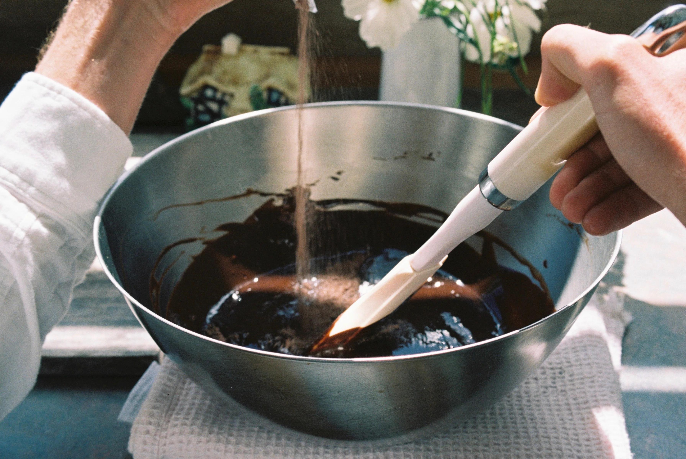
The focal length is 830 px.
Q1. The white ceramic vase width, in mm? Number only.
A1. 64

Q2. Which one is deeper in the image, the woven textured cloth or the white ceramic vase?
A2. white ceramic vase

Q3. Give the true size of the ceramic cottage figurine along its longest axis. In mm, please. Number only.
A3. 100

